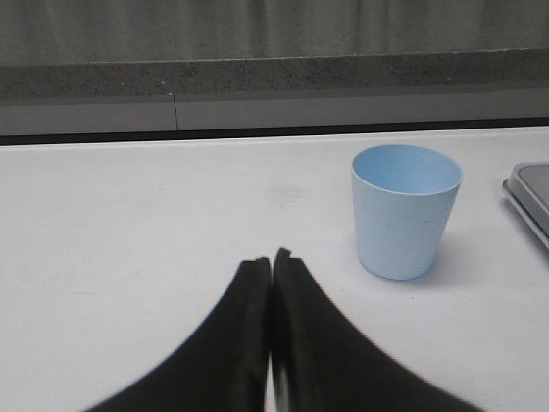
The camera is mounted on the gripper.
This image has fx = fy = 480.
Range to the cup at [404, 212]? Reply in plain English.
The range from the camera to the cup at [404, 212] is 323 millimetres.
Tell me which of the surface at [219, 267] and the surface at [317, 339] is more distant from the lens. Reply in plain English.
Of the surface at [219, 267] and the surface at [317, 339], the one sitting further away is the surface at [219, 267].
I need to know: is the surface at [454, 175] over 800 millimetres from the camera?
no
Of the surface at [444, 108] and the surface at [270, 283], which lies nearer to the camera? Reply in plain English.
Between the surface at [444, 108] and the surface at [270, 283], the one more in the foreground is the surface at [270, 283].
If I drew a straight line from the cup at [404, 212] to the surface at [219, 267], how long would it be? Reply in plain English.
From the cup at [404, 212] to the surface at [219, 267] it is 147 millimetres.
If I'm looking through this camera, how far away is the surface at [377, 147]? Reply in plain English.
The depth of the surface at [377, 147] is 372 millimetres.
